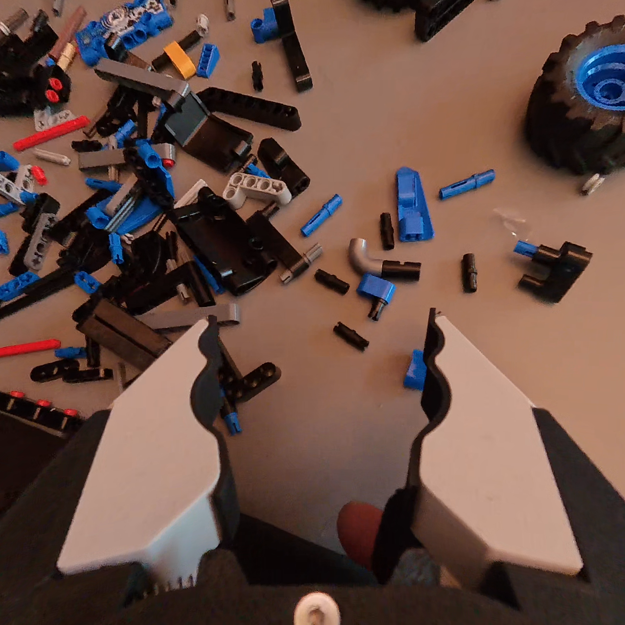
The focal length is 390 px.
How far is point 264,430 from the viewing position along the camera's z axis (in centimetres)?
16.1

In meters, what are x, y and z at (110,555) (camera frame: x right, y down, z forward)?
(-0.031, 0.038, 0.057)

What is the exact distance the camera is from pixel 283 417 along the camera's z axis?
0.16 meters

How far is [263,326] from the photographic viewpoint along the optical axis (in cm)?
17.7

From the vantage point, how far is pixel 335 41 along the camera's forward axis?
0.22 metres

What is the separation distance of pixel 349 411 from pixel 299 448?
26mm

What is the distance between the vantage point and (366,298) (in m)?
0.17

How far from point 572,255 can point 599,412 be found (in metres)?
0.06

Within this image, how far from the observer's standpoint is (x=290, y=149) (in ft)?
0.67

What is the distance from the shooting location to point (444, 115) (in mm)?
193

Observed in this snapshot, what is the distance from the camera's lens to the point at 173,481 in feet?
0.23

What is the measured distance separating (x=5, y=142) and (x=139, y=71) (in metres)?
0.10

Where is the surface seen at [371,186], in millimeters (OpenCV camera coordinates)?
(28, -58, 189)

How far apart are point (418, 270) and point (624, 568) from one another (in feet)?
0.40

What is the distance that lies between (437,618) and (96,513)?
5.6 centimetres

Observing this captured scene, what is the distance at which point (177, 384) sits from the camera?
0.310 ft

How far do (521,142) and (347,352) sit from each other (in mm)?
123

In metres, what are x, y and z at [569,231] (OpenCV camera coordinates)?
(0.107, -0.033, 0.163)
